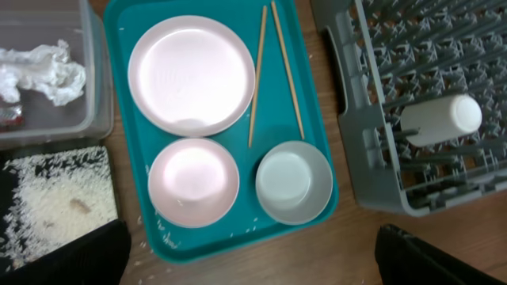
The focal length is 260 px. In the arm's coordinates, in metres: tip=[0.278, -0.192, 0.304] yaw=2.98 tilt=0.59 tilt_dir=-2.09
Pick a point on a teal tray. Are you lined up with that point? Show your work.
Teal tray: at (182, 245)
Going straight down, the gripper lands at: (208, 184)
Offset right in the image ~ -0.035 m
Offset up in the image ~ -0.090 m
Image right, in the arm's axes = (cos(yaw), sin(yaw)) = (cos(2.98), sin(2.98)) = (-0.987, 0.161)
Image up, in the arm's axes = (-sin(yaw), cos(yaw)) = (-0.161, -0.987)
Move = offset right * image right + offset up * image up = -0.035 * (-0.987, 0.161) + (-0.090) * (-0.161, -0.987) = (0.049, 0.083) m
Goal = tip + move = (0.278, -0.192) + (0.049, 0.083) = (0.327, -0.109) m
Distance to move = sqrt(0.049**2 + 0.083**2) = 0.096 m
Lined up (within 0.02 m)? 0.096 >= 0.02, so no
